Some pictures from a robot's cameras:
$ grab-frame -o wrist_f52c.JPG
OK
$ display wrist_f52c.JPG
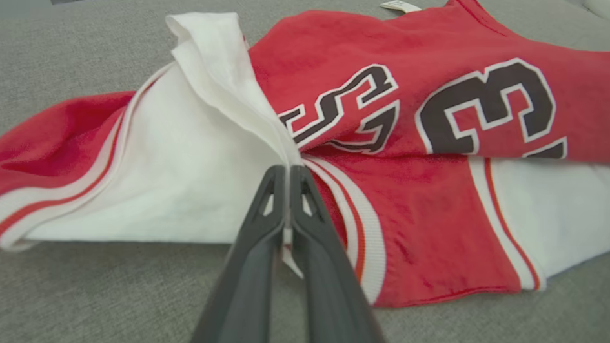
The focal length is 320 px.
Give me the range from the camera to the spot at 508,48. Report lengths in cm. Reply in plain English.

Relative to the camera, the spot at 508,48 sits at a depth of 17.6 cm.

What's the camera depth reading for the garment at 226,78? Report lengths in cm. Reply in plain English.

The camera is separated from the garment at 226,78 by 12.9 cm.

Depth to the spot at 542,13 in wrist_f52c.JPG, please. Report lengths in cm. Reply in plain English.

The camera sees the spot at 542,13 in wrist_f52c.JPG at a depth of 36.2 cm.

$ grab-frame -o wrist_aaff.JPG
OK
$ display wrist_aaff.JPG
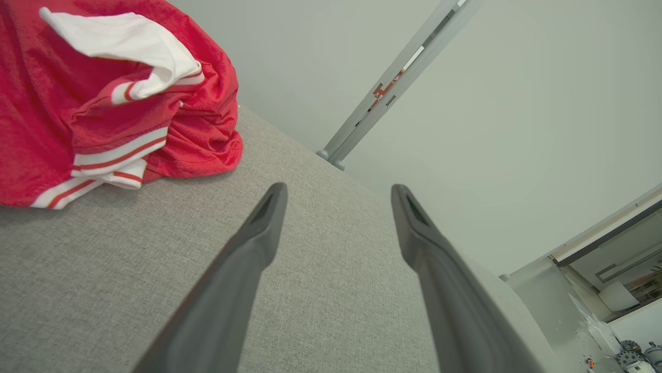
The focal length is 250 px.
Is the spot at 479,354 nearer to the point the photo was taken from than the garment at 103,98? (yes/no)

yes

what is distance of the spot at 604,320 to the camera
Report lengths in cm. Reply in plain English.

The spot at 604,320 has a depth from the camera of 296.5 cm.

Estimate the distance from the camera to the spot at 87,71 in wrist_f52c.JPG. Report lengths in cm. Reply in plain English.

The camera depth at the spot at 87,71 in wrist_f52c.JPG is 18.1 cm.

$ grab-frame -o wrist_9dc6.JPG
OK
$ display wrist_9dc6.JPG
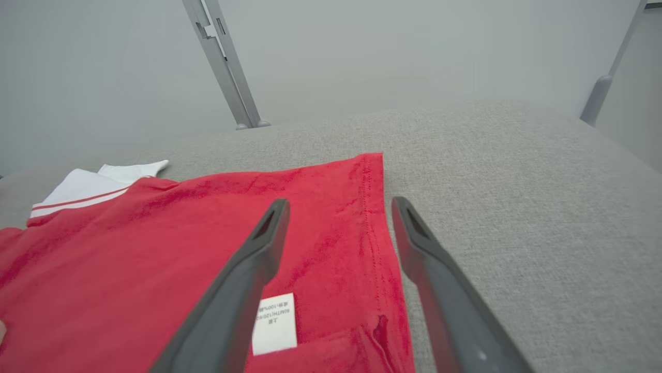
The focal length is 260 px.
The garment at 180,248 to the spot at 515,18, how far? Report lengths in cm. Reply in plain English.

The 3D distance between the garment at 180,248 and the spot at 515,18 comes to 78.2 cm.

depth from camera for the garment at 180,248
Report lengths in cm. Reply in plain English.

The garment at 180,248 has a depth from the camera of 21.5 cm.

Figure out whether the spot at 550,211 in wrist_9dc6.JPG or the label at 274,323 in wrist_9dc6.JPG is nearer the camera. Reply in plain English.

When the label at 274,323 in wrist_9dc6.JPG and the spot at 550,211 in wrist_9dc6.JPG are compared by distance to the camera, the closer is the label at 274,323 in wrist_9dc6.JPG.

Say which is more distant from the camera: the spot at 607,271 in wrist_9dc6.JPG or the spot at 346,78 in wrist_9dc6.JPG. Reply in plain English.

Of the spot at 607,271 in wrist_9dc6.JPG and the spot at 346,78 in wrist_9dc6.JPG, the one farther from the camera is the spot at 346,78 in wrist_9dc6.JPG.

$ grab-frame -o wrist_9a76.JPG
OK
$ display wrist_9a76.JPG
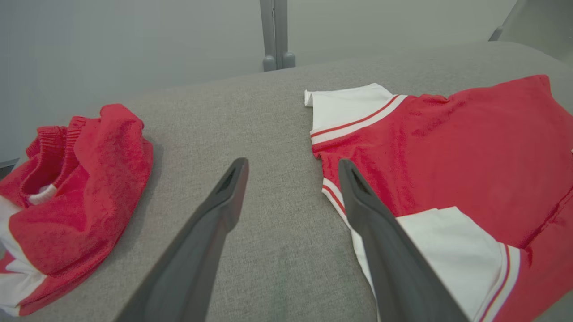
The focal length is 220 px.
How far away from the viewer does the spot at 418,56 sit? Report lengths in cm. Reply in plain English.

The photo places the spot at 418,56 at a depth of 43.2 cm.

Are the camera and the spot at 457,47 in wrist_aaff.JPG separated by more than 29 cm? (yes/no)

yes

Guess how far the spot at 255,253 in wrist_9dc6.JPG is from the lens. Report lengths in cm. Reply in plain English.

Relative to the camera, the spot at 255,253 in wrist_9dc6.JPG sits at a depth of 7.8 cm.

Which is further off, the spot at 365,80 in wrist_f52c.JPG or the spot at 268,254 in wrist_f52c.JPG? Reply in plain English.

Seen from the camera, of the spot at 365,80 in wrist_f52c.JPG and the spot at 268,254 in wrist_f52c.JPG the further one is the spot at 365,80 in wrist_f52c.JPG.

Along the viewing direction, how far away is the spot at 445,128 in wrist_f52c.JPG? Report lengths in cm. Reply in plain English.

From the lens, the spot at 445,128 in wrist_f52c.JPG is about 15.8 cm away.

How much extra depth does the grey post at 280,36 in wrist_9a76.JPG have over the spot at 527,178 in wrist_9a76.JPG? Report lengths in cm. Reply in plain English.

Subtracting the depth of the spot at 527,178 in wrist_9a76.JPG from that of the grey post at 280,36 in wrist_9a76.JPG gives 41.3 cm.

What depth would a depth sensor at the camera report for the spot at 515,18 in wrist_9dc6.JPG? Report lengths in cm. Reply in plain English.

The distance from the camera to the spot at 515,18 in wrist_9dc6.JPG is 56.0 cm.

